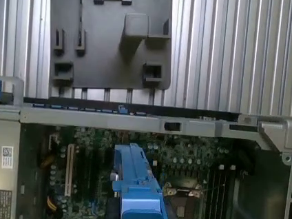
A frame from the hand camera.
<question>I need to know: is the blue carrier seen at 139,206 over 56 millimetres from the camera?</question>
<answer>Yes.</answer>
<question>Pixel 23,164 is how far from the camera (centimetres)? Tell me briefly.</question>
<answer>Pixel 23,164 appears at a camera distance of 30.9 centimetres.</answer>
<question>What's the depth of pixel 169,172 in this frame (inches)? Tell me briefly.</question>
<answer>Pixel 169,172 lies at roughly 18.5 inches from the camera.</answer>
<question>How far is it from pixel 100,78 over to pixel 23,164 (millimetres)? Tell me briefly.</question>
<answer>The distance of pixel 100,78 from pixel 23,164 is about 205 millimetres.</answer>
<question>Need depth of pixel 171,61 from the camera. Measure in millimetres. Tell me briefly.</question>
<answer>From the lens, pixel 171,61 is about 481 millimetres away.</answer>
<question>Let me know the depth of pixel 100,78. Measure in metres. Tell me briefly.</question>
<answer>From where the picture was taken, pixel 100,78 is about 0.462 metres away.</answer>
